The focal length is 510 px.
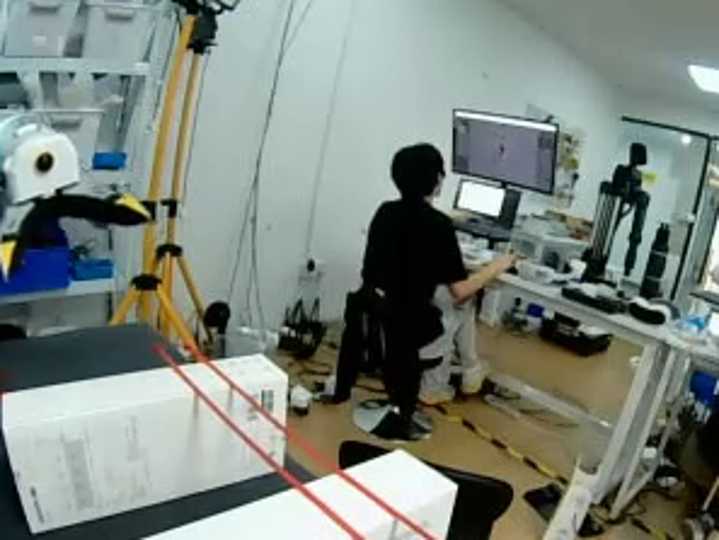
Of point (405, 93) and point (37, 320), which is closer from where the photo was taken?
point (37, 320)

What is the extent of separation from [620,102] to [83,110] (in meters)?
5.74

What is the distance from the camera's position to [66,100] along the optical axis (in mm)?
1517

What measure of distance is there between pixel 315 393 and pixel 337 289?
1.16 m

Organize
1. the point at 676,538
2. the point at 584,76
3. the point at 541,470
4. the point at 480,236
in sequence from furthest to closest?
1. the point at 584,76
2. the point at 480,236
3. the point at 541,470
4. the point at 676,538

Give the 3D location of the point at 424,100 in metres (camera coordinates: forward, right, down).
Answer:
(3.446, 0.419, -1.202)

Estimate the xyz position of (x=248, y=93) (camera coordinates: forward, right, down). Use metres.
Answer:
(2.614, -0.620, -0.962)

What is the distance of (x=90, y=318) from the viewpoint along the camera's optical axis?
2.25m

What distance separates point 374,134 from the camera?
325.7 cm

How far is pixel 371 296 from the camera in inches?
75.65

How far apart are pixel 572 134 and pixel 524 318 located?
6.823ft

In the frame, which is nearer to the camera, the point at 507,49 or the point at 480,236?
the point at 480,236

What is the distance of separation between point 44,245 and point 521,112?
379.3cm

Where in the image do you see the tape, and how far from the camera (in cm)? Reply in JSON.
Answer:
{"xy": [320, 490], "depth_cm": 31.9}

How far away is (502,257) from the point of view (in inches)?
80.84

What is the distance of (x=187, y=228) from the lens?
8.512 ft

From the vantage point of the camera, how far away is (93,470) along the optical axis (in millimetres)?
376

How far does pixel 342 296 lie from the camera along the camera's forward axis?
345.0cm
